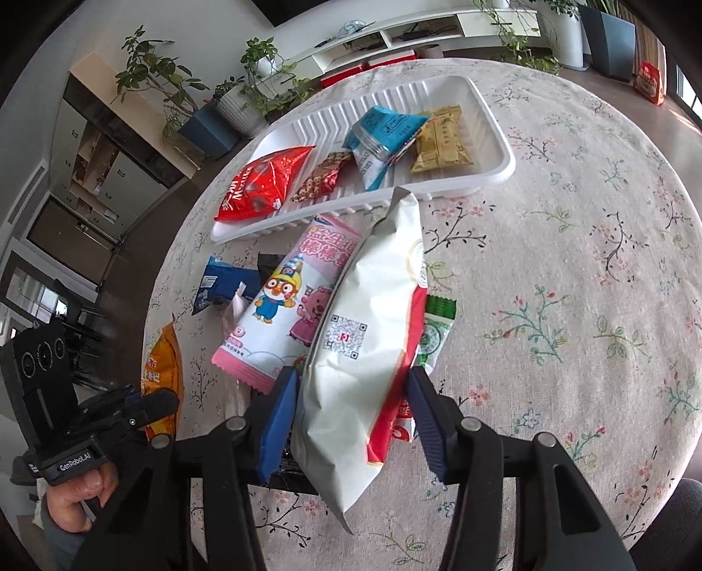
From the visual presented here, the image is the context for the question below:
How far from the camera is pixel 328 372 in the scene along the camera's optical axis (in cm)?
10.6

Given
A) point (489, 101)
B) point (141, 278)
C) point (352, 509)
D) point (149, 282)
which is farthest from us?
point (141, 278)

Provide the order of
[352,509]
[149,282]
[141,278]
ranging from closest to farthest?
[352,509] → [149,282] → [141,278]

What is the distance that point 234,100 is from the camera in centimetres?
151.5

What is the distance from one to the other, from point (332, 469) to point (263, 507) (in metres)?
0.092

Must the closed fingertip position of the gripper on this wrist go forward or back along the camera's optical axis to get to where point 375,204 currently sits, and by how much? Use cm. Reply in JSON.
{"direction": "forward", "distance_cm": 3.6}

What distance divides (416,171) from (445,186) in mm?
52

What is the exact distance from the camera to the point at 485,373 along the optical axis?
0.389ft

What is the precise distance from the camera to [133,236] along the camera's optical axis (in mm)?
3009

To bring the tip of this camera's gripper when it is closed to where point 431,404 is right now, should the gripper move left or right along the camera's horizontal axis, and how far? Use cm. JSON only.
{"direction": "right", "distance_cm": 2.6}

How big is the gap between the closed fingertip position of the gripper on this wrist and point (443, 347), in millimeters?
49

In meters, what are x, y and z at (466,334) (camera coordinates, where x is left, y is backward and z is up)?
(-0.060, -0.131, -0.015)

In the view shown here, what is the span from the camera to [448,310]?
0.417 ft

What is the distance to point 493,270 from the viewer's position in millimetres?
137

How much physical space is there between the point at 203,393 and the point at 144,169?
3598mm

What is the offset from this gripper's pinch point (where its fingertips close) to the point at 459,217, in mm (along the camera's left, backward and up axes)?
(-69, -31, 94)

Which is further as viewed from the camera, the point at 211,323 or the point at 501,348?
the point at 211,323

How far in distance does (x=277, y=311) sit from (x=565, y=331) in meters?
0.148

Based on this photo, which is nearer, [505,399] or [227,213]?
[505,399]

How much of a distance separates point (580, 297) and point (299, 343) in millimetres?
151

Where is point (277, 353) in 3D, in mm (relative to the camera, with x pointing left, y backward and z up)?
(35, -121, -22)

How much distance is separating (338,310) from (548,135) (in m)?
0.234

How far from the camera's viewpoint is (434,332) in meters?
0.127

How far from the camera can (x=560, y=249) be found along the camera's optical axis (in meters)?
0.120

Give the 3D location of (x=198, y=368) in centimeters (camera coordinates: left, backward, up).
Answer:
(14.6, -22.2, -6.0)

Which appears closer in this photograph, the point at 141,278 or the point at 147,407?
the point at 147,407

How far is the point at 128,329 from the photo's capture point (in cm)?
180.2
